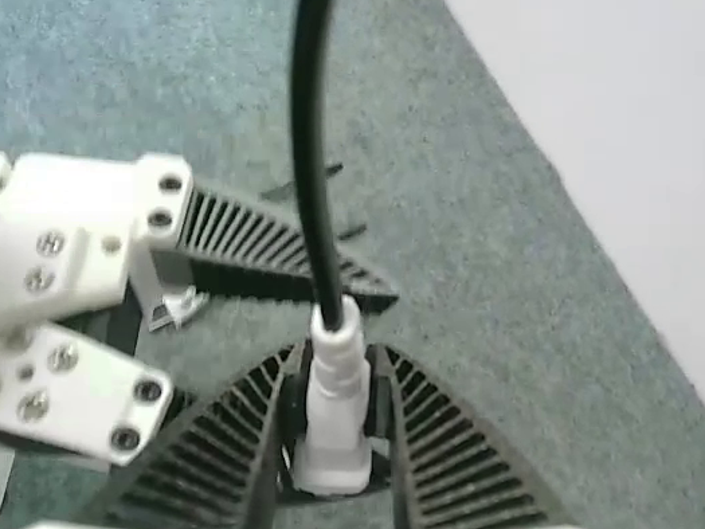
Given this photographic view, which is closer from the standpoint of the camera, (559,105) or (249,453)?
(249,453)

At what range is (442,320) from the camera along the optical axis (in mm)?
465

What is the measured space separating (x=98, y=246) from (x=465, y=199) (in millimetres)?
424

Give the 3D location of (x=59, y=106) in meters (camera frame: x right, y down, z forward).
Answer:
(-0.212, -0.115, 0.449)

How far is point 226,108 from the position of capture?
1.636ft

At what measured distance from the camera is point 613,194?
21.52 inches

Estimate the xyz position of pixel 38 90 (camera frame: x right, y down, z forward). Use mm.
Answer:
(-228, -127, 450)

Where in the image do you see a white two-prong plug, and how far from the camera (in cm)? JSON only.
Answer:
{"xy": [332, 441], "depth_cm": 12.7}

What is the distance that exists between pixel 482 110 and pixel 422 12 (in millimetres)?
140

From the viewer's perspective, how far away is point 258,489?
9.4 centimetres

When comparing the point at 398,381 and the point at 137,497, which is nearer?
the point at 137,497

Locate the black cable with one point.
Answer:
(314, 124)

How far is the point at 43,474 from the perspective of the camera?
0.34m

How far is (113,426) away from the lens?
133 mm

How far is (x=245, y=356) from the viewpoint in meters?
0.40

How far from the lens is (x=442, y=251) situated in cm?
49.8

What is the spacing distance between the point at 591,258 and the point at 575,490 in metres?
0.22

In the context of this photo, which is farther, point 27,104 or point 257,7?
point 257,7

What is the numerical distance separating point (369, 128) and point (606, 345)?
10.95 inches
